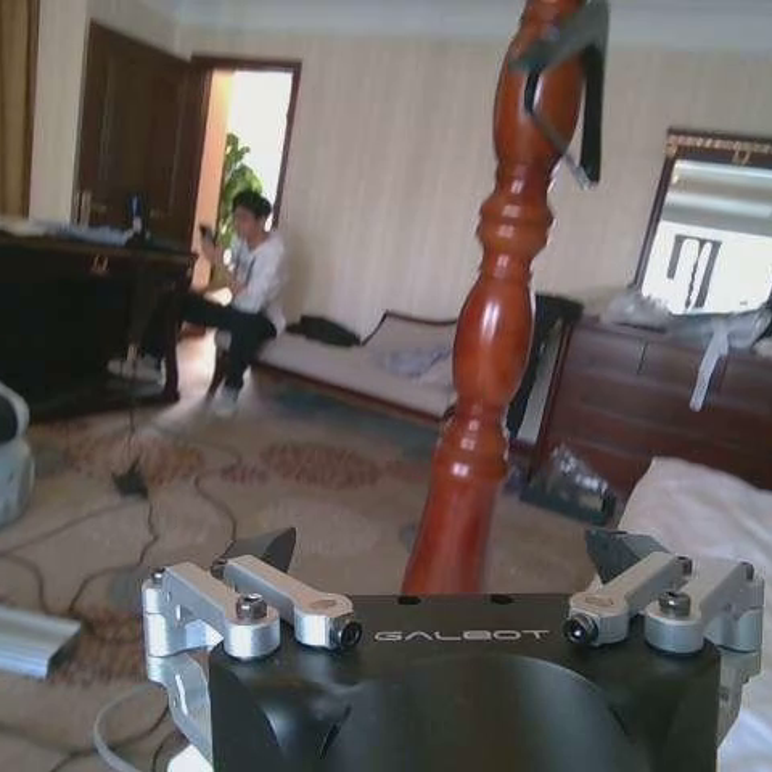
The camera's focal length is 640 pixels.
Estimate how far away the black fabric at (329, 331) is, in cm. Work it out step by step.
Actual size ≈ 42.1 cm
Edge pixels: (297, 322), (361, 341)
Apparent size = √((361 - 297)² + (341 - 322)²) = 67 px
Distance from the camera = focal length × actual size / apparent size = 640 × 42.1 / 67 = 402.1 cm
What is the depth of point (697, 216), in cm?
322.0
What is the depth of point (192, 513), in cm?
222.9
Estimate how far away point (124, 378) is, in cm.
330.6
